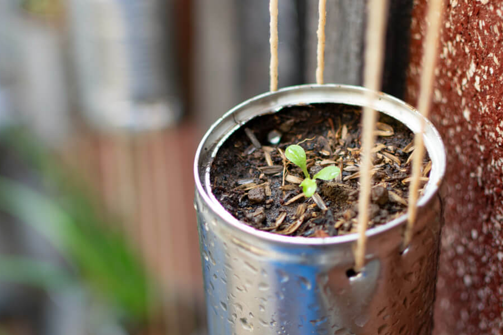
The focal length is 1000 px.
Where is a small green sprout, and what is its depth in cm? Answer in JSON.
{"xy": [301, 163], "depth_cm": 31.3}
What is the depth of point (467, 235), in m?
0.392
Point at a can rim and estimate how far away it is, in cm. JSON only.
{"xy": [302, 100], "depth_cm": 32.8}
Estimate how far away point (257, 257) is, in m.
0.289
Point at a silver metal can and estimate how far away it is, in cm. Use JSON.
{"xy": [316, 323], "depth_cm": 29.4}
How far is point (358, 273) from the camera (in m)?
0.287
